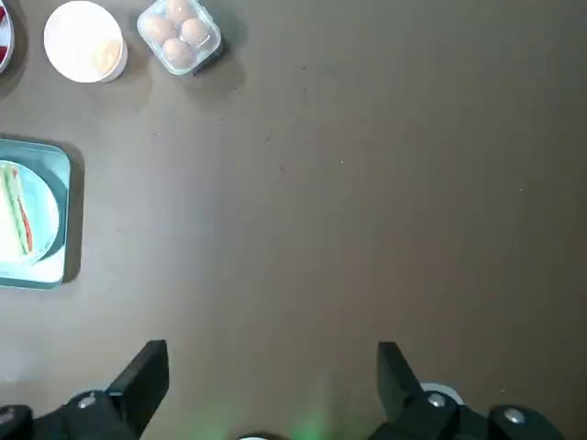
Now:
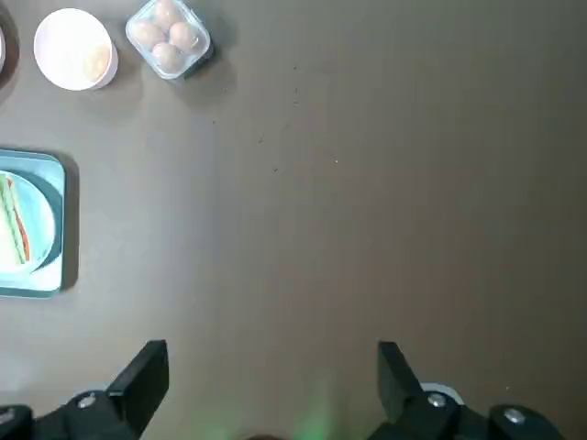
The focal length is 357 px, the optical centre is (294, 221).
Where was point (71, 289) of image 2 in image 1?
[73, 282]
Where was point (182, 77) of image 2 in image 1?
[192, 73]
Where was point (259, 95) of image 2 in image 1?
[267, 94]
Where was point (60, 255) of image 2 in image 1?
[63, 247]
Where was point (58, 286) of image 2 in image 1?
[59, 278]
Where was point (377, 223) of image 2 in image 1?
[380, 225]
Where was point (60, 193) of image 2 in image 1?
[66, 185]
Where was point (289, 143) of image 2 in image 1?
[296, 143]
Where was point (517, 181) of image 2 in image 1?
[520, 189]
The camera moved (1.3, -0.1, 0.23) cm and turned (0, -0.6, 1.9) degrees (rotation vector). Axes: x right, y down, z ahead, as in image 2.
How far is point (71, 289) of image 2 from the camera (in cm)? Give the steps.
Same point in image 1: (73, 282)
Lens distortion: small
With the camera's turn undone = (73, 282) rotated by (0, 0.6, -1.9) degrees = (80, 289)
Parallax in x = 80 - 71 = 9 px, too small to triangulate
Estimated depth ≈ 62.7 cm
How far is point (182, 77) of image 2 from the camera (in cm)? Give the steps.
Same point in image 1: (192, 73)
Lens distortion: small
With the camera's turn undone = (192, 73) rotated by (0, 0.6, -1.9) degrees = (191, 77)
Parallax in x = 191 - 182 = 9 px, too small to triangulate
Estimated depth ≈ 58.7 cm
